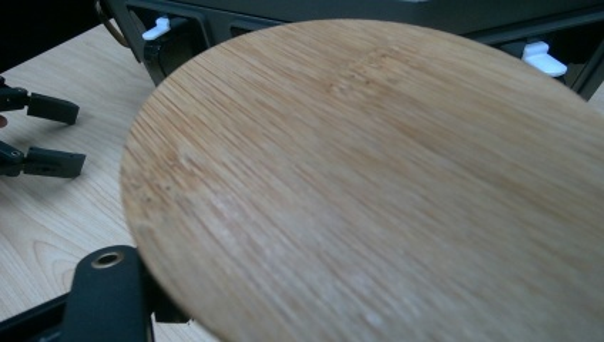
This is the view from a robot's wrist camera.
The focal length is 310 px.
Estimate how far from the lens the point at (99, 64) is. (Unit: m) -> 0.419
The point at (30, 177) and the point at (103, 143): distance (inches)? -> 2.7
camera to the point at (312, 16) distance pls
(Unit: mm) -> 163
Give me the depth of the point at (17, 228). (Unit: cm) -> 25.0
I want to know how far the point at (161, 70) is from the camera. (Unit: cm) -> 23.2
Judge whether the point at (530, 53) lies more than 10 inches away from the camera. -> No.
